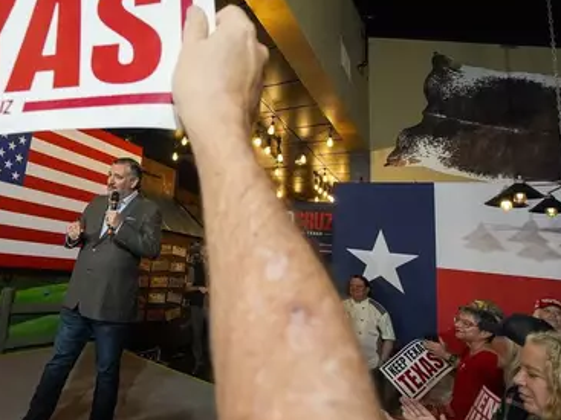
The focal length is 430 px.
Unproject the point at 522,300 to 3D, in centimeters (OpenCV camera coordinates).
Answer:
(167, 64, 348)

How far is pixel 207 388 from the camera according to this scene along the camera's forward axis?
378 cm

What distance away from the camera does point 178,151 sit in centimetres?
728

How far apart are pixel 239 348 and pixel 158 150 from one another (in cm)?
729

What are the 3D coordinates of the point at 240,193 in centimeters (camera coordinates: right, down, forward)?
(-4, -1, 38)

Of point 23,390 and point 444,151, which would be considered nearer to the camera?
point 23,390

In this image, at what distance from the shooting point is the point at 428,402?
9.35 feet

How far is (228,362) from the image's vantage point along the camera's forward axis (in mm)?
324

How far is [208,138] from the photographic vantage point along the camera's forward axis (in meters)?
0.43

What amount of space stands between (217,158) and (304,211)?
14.5 feet

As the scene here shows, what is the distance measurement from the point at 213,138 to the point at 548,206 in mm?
3535

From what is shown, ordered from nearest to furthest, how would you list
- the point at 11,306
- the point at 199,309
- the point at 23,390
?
1. the point at 23,390
2. the point at 11,306
3. the point at 199,309

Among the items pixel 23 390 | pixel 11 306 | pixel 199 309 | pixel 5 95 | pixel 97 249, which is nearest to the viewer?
pixel 5 95

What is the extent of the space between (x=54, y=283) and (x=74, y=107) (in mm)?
5307

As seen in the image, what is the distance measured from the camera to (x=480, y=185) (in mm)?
3686

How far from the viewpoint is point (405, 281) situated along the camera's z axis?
3.71 m

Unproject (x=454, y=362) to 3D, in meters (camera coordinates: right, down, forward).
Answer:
(1.01, 0.92, 2.86)

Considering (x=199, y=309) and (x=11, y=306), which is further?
(x=199, y=309)

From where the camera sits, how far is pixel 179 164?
8046mm

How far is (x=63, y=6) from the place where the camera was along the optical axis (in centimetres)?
67

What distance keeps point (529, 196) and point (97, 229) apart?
2946mm

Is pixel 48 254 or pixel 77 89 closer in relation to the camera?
pixel 77 89

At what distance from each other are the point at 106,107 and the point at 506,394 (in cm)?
217
